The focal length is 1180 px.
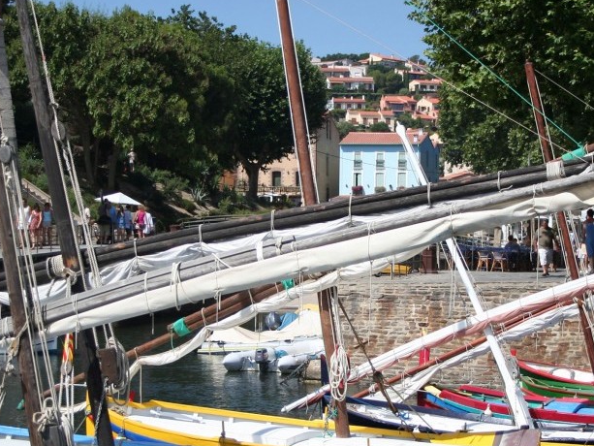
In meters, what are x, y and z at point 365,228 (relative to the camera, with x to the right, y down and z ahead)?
(0.61, 0.05, 10.50)

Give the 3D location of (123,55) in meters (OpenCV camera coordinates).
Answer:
(-7.43, -7.16, 50.88)

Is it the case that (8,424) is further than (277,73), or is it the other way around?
(277,73)

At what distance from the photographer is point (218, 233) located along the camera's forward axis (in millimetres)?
11308

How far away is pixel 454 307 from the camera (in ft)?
79.6

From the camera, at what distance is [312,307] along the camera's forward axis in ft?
102

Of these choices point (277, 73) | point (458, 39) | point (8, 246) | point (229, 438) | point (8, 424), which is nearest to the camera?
point (8, 246)

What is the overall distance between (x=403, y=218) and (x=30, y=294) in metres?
3.32

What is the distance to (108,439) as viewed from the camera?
43.1 feet

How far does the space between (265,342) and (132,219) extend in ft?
50.0

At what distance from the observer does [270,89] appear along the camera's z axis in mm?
67041

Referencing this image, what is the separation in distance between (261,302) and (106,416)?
105 inches

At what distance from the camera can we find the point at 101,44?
51059mm

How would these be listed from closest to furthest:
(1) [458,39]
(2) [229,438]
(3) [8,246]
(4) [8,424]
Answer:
(3) [8,246] → (2) [229,438] → (4) [8,424] → (1) [458,39]

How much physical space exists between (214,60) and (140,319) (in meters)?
30.4

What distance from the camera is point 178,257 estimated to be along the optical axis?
37.3 feet

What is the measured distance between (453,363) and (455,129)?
44355 mm

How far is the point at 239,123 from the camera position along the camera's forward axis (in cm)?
6457

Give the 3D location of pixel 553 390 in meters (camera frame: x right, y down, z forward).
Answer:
(4.40, 2.86, 20.10)

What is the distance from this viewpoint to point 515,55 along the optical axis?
86.2 feet

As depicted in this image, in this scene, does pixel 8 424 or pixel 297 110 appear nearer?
pixel 297 110

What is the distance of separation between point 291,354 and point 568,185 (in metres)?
17.7

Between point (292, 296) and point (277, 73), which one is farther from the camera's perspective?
point (277, 73)
